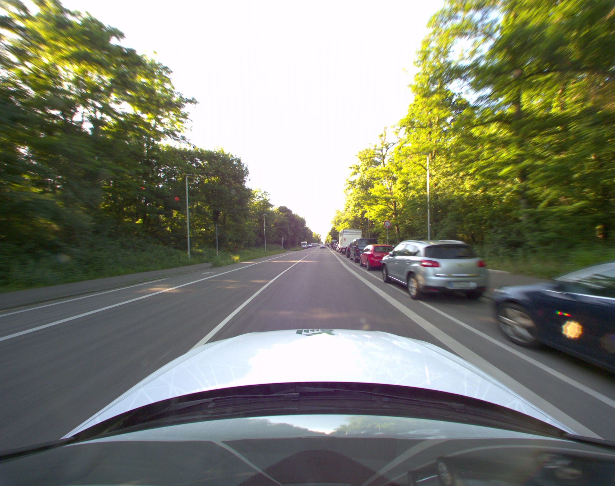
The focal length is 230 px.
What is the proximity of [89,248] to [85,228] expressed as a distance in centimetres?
158

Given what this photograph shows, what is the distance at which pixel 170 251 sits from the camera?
20199 millimetres

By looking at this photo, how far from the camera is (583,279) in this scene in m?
2.73

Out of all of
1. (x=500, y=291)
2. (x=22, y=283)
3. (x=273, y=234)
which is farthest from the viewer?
(x=273, y=234)

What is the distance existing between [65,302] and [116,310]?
11.7 feet

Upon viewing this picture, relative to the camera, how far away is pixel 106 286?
1009 cm

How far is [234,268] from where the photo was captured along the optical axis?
646 inches

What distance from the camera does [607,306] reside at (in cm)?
238

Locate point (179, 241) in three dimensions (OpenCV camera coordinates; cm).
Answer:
(-1704, 1, 2974)

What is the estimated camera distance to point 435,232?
21537mm

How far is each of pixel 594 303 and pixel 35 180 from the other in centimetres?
1987

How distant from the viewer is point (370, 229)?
4139cm

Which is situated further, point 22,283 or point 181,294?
point 22,283

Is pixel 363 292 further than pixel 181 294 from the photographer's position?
No

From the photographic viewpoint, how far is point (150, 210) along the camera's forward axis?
2002 centimetres

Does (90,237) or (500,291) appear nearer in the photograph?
(500,291)

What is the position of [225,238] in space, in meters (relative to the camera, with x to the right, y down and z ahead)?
(-12.18, -0.43, 32.32)

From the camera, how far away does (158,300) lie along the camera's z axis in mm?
7023

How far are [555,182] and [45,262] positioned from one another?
2648cm

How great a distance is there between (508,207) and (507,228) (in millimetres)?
2943

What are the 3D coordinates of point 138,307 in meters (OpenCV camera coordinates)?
(-4.64, 1.74, 6.17)

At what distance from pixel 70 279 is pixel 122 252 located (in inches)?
190

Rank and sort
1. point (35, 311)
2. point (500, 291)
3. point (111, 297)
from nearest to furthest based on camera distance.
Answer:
1. point (500, 291)
2. point (35, 311)
3. point (111, 297)
